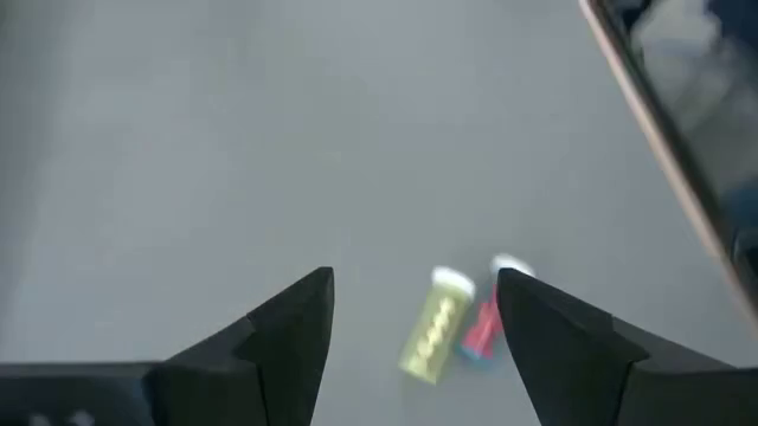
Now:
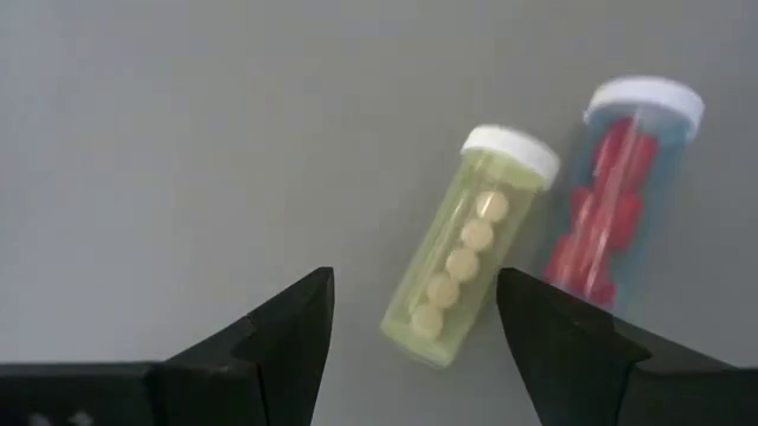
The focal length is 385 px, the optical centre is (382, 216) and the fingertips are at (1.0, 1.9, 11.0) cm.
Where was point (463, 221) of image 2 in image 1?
[434, 314]
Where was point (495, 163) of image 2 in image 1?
[448, 287]
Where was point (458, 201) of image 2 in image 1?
[431, 305]
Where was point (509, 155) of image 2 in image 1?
[454, 283]
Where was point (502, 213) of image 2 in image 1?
[453, 310]
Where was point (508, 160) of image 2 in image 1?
[453, 286]
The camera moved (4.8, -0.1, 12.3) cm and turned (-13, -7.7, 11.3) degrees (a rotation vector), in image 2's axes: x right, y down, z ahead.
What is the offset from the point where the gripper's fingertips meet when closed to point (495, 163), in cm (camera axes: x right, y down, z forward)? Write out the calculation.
In image 1: (448, 287)
Lens distortion: small, but the parallax is too slight for a reliable depth
Depth by eye: about 10.9 cm
Right of the camera = (x - centre x) * depth / focal length = (495 - 382) * 10.9 / 385 = 3.2 cm
Down from the camera = (y - centre y) * depth / focal length = (163 - 216) * 10.9 / 385 = -1.5 cm
From the fingertips = (right, down, depth) - fingertips = (3.2, -1.5, 10.9) - (1.0, 1.9, 11.0) = (2.2, -3.4, -0.1) cm
Would the fingertips close on that exact spot? no
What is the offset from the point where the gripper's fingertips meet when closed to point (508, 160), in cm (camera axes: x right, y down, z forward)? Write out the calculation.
In image 1: (453, 286)
Lens distortion: small, but the parallax is too slight for a reliable depth
Depth by eye: about 10.7 cm
Right of the camera = (x - centre x) * depth / focal length = (508 - 382) * 10.7 / 385 = 3.5 cm
Down from the camera = (y - centre y) * depth / focal length = (160 - 216) * 10.7 / 385 = -1.6 cm
From the fingertips = (right, down, depth) - fingertips = (3.5, -1.6, 10.7) - (1.0, 1.9, 11.0) = (2.5, -3.5, -0.3) cm
Would the fingertips close on that exact spot? no
